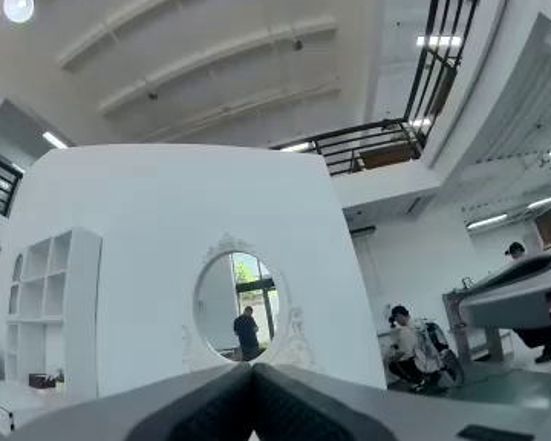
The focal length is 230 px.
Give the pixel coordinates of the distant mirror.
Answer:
(238, 310)

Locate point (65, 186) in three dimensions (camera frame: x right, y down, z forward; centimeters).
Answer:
(-217.7, -42.6, 186.9)

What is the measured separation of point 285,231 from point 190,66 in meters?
4.67

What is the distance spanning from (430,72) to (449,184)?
1.56 m

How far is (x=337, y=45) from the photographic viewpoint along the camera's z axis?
4477 millimetres

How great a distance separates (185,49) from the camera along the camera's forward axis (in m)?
3.92

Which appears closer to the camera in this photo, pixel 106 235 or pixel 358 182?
pixel 106 235

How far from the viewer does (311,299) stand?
105.4 cm

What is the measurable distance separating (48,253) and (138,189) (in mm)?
862

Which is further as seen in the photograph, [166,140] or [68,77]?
[166,140]

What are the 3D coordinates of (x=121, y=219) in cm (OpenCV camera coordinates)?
(-113.2, -2.8, 149.8)

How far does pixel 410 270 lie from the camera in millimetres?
3623

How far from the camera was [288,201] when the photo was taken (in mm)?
1316

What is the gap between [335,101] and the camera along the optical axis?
572.2 cm

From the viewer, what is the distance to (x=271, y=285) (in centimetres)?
112.5

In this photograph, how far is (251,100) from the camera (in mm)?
5330

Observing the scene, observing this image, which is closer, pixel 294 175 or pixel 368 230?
pixel 294 175

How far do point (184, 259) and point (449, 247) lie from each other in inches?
171.22
